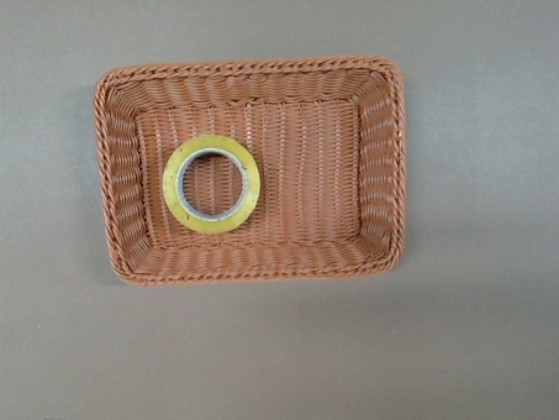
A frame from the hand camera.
> Which would be less likely to stick out past the edges of a small coaster if placed on it, the yellow tape roll or the brown basket at (320, 120)?
the yellow tape roll
> At the same distance, could all of the brown basket at (320, 120) be captured in a frame sized to just contain the yellow tape roll?
no
